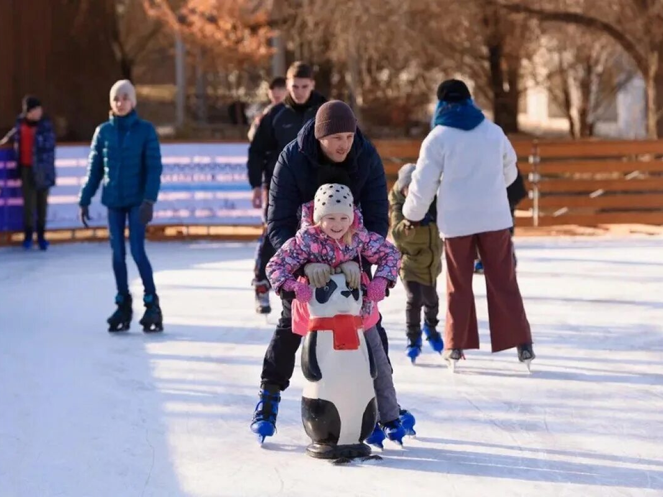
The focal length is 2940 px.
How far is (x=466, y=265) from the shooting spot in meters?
15.9

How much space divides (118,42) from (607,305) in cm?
3481

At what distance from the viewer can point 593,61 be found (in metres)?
62.4

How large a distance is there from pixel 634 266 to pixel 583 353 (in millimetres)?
9757

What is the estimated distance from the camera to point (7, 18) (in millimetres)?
42710

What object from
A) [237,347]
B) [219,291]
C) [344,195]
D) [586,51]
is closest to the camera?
[344,195]

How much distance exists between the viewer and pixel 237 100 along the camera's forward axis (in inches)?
2803

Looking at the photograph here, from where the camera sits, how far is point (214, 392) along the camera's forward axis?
606 inches

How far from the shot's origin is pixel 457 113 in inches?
612

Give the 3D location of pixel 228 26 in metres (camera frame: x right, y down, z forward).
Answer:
(-2.35, -5.05, 66.93)

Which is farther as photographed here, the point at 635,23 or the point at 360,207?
the point at 635,23

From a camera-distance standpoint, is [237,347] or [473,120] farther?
[237,347]

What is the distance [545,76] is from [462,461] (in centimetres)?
5268

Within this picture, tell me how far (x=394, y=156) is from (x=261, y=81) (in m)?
41.7

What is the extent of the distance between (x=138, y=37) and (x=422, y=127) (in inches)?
543

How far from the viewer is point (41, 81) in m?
46.4

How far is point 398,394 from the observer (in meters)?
15.0

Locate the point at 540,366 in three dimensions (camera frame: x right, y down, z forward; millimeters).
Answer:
(1184, 672, 16690)

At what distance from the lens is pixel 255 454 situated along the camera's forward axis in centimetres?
1234

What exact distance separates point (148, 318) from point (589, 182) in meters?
17.6

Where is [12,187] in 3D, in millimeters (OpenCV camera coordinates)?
(-3671, -704, 33806)

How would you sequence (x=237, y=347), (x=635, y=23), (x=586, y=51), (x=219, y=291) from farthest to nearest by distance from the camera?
(x=586, y=51), (x=635, y=23), (x=219, y=291), (x=237, y=347)

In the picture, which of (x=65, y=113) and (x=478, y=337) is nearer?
(x=478, y=337)
